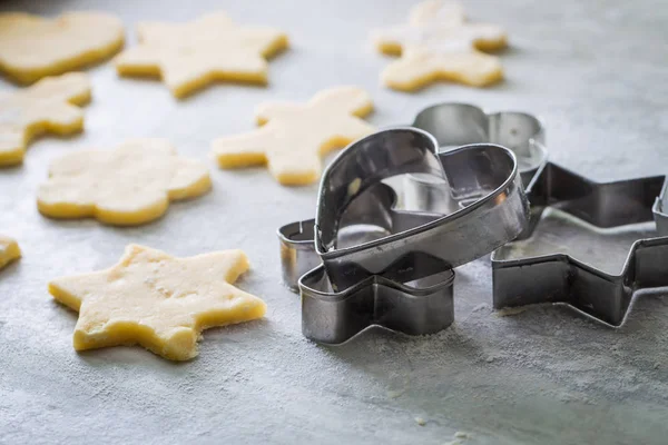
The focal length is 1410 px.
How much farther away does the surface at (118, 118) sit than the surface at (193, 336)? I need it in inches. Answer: 5.6 inches
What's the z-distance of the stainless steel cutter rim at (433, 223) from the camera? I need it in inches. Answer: 15.2 inches
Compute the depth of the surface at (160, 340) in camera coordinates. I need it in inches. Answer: 15.8 inches
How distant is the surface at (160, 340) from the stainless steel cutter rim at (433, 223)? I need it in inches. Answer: 3.3 inches
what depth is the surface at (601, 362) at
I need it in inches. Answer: 15.4 inches
